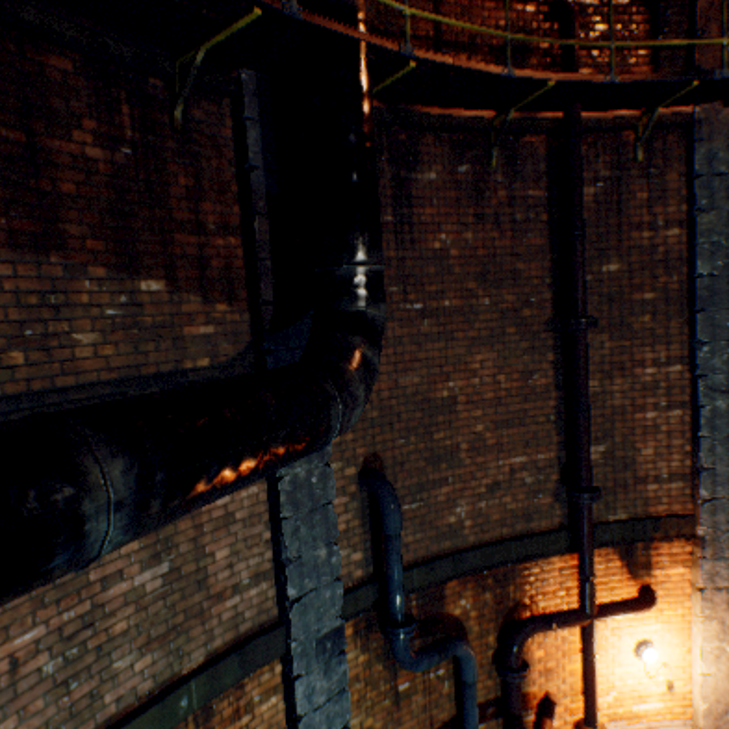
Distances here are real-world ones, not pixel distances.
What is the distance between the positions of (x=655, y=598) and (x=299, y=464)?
5108 millimetres

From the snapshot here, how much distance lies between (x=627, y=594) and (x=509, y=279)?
4335 mm

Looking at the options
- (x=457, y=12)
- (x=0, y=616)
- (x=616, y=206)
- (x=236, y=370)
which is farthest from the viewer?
(x=616, y=206)

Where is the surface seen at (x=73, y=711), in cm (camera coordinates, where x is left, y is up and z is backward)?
(197, -234, -378)

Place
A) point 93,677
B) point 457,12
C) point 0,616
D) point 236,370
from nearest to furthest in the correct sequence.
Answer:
point 0,616 → point 93,677 → point 236,370 → point 457,12

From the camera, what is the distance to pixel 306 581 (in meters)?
5.46

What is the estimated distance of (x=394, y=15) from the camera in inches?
245

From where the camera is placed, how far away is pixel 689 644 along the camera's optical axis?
7910 millimetres

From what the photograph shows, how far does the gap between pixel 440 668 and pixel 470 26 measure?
6.63 meters

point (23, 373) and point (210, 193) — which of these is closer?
point (23, 373)

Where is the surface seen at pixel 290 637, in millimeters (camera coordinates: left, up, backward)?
(701, -2526, -5360)

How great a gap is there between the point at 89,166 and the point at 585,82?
15.2 feet

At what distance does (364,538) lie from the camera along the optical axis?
622 cm

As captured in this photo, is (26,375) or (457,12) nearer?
(26,375)

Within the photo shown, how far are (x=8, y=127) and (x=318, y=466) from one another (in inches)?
142

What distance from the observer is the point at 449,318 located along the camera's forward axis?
6.78 metres

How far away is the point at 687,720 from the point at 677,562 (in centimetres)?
217

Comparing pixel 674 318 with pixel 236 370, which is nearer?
pixel 236 370

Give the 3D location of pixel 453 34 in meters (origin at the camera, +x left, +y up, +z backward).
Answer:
(-0.92, 3.52, -6.58)

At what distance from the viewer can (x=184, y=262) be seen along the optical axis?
186 inches

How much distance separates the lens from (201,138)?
4.88m

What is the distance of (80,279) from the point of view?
3.97 m

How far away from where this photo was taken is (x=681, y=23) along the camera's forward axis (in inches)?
286
